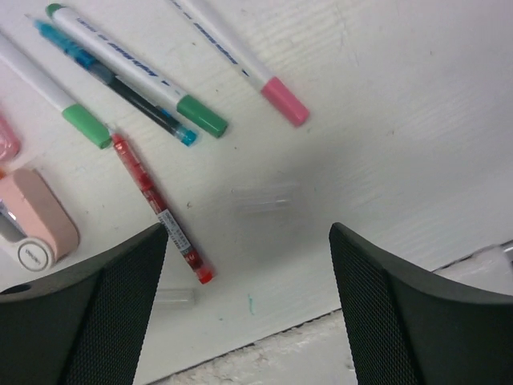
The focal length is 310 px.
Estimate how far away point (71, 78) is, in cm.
19.6
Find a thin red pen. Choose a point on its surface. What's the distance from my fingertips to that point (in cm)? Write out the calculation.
Where the fingertips would meet: at (244, 246), depth ~ 14.8 cm
Thin red pen: at (141, 178), depth ~ 20.1 cm
Ahead = object depth - fingertip depth = 20.1 - 14.8 = 5.3 cm
Right of the fingertips ~ -6.9 cm
Down from the fingertips ~ -3.5 cm
Straight-line distance = sqrt(ahead**2 + right**2 + down**2) = sqrt(5.3**2 + (-6.9)**2 + (-3.5)**2) = 9.4 cm
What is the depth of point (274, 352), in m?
0.23
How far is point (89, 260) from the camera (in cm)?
10.2
